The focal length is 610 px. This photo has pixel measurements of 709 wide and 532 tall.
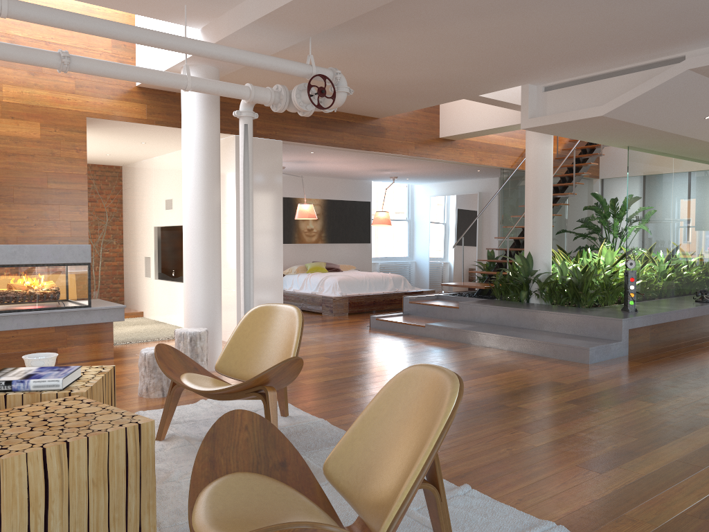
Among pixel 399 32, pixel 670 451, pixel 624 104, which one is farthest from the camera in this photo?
pixel 624 104

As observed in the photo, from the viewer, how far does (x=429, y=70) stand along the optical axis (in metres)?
5.67

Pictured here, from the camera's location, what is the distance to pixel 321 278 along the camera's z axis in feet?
32.8

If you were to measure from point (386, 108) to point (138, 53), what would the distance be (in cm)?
285

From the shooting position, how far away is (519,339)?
20.4 ft

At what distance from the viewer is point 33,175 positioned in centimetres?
539

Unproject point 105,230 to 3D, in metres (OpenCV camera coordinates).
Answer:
(-3.59, -0.51, 8.85)

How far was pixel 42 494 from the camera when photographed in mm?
1828

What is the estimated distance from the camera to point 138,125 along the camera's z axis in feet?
19.8

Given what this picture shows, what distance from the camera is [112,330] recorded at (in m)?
5.86

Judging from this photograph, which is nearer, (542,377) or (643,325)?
(542,377)

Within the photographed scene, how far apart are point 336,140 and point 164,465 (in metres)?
5.11

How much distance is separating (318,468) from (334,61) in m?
3.69

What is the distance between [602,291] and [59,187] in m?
5.93

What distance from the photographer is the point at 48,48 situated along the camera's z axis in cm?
543

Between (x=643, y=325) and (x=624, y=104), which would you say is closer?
(x=624, y=104)

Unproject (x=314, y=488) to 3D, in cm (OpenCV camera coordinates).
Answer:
(-13, 74, 204)

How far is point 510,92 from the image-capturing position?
702 cm

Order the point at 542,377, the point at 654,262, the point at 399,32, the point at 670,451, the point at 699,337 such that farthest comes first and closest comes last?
1. the point at 654,262
2. the point at 699,337
3. the point at 542,377
4. the point at 399,32
5. the point at 670,451

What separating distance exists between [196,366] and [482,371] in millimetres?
2660

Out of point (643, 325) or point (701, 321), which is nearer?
point (643, 325)

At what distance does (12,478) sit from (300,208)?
781 cm

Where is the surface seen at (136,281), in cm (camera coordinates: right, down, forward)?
(-323, 23, 907)
